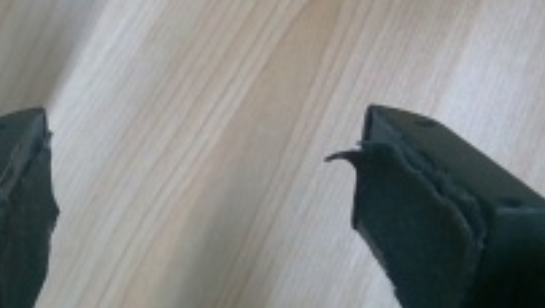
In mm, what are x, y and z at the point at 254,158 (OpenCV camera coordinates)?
(-5, 1, 155)

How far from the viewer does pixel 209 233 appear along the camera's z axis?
148mm

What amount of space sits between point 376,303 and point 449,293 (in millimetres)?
84

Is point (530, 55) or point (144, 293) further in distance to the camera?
point (530, 55)

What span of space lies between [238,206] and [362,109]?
4.3 centimetres

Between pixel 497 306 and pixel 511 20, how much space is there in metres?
0.127

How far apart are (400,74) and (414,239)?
0.323 ft

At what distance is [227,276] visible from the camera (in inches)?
5.74

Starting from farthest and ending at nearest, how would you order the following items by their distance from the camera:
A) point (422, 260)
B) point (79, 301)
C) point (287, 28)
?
point (287, 28) > point (79, 301) > point (422, 260)

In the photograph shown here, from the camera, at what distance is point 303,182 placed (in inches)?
6.11

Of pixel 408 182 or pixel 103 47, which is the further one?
pixel 103 47

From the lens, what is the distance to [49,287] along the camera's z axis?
0.138 metres

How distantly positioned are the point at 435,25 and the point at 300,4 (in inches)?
1.47

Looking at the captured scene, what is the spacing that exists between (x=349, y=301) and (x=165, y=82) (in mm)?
73

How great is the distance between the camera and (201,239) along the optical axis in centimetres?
14.7

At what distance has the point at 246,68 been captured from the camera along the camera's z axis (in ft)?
0.530

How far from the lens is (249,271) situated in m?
0.147

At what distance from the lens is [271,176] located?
6.07 inches

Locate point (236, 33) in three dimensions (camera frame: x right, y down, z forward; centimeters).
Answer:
(-1.1, -3.3, 16.4)

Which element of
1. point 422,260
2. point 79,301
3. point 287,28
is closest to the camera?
point 422,260

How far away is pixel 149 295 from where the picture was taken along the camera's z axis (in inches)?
5.58

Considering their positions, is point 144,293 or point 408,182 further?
point 144,293

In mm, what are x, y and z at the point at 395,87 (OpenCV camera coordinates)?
(32, -18, 166)
